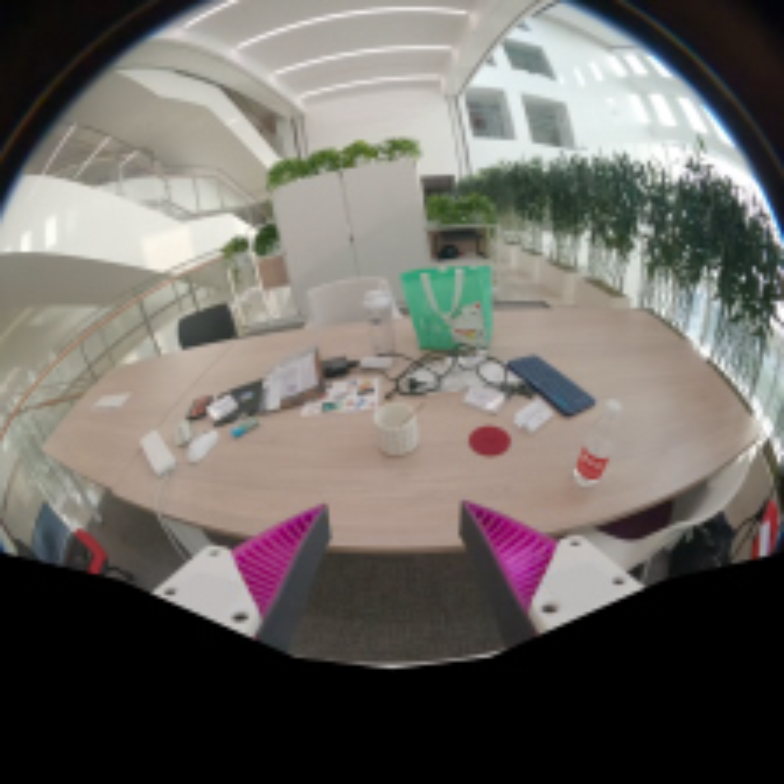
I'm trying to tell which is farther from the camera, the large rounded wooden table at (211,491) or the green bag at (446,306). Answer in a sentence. Between the large rounded wooden table at (211,491) and the green bag at (446,306), the greater distance from the camera belongs to the green bag.
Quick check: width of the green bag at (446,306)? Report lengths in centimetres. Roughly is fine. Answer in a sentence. From the image, the width of the green bag at (446,306) is estimated at 24 centimetres.
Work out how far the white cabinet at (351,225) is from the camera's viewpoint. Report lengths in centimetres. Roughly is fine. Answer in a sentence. The white cabinet at (351,225) sits 272 centimetres from the camera.
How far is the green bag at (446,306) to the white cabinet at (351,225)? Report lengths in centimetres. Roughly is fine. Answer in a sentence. The straight-line distance between the green bag at (446,306) and the white cabinet at (351,225) is 239 centimetres.
